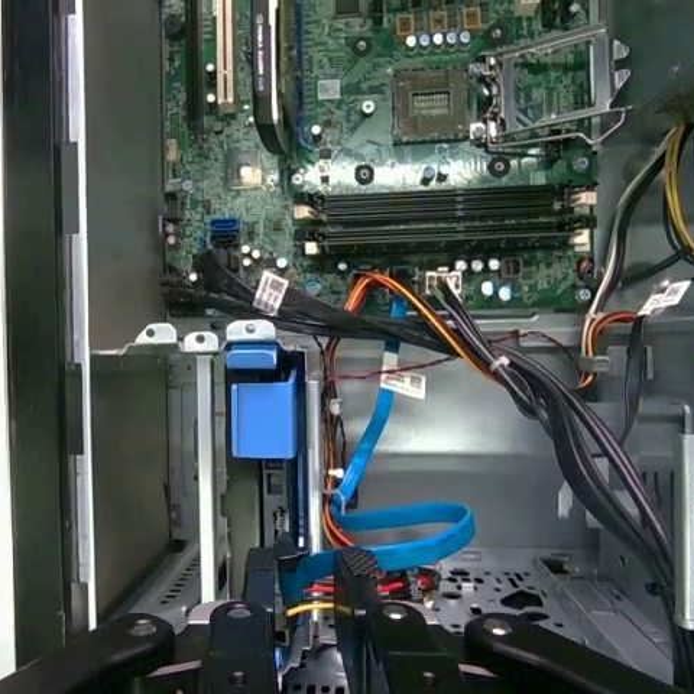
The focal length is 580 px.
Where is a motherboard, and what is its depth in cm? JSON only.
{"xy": [349, 138], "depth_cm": 33.5}
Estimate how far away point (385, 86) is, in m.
0.331
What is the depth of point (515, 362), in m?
0.270
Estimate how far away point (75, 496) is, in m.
0.199
